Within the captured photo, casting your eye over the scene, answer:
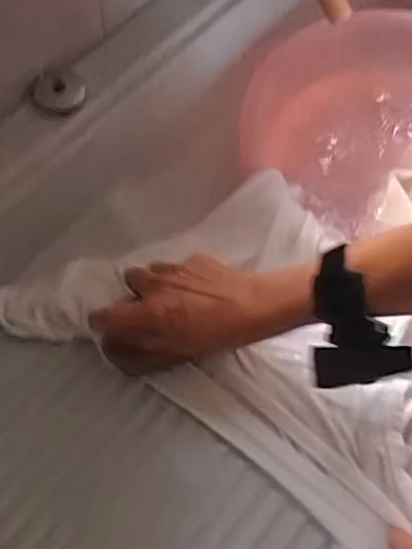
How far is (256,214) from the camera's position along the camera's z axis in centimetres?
62.2

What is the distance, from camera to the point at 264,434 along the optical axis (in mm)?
477

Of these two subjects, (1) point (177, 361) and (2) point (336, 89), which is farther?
(2) point (336, 89)

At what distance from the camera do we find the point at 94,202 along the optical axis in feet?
1.996

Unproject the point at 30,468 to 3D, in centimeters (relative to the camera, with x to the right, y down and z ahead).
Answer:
(-14.0, 15.5, 48.8)

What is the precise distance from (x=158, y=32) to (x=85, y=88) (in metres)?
0.113

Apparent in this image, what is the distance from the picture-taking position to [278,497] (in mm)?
454

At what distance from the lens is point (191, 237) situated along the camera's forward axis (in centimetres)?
63.0

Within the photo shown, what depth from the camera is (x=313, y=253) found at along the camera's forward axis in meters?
0.594

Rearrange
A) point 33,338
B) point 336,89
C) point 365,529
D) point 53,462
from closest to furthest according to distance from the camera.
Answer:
point 365,529 < point 53,462 < point 33,338 < point 336,89

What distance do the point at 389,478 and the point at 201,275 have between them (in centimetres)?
20.3

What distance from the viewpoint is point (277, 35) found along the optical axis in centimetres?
72.1

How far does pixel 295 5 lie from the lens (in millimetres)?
703

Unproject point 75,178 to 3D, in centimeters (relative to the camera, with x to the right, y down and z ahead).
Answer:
(-12.3, -9.0, 58.0)

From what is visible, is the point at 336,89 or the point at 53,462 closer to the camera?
the point at 53,462

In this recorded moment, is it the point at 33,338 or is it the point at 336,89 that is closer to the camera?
the point at 33,338

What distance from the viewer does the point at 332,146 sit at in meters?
0.722

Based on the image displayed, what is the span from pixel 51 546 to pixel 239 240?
1.057ft

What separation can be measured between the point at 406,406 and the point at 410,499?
0.074 metres

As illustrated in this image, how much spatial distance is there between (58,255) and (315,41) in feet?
1.296

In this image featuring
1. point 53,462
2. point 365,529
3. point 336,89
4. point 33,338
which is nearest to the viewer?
point 365,529

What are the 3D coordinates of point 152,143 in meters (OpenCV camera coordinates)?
(-0.056, -0.136, 0.642)

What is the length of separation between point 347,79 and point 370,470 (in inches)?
18.99
